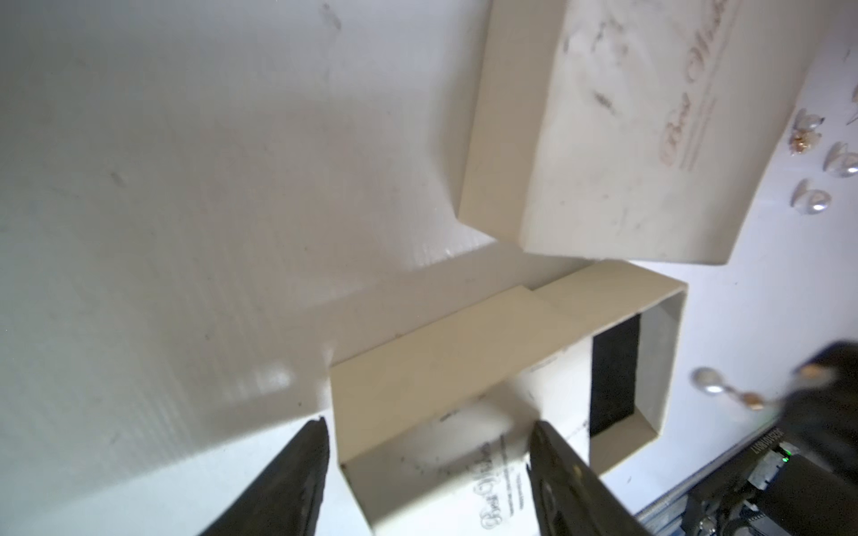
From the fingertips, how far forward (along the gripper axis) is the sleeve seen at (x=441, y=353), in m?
0.010 m in the pointing direction.
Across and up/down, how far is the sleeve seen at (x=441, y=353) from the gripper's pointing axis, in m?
Go 0.004 m to the right and 0.022 m up.
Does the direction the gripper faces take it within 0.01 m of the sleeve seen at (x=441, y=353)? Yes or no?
no
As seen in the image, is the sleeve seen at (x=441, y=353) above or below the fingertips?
In the image, the sleeve seen at (x=441, y=353) is above the fingertips.
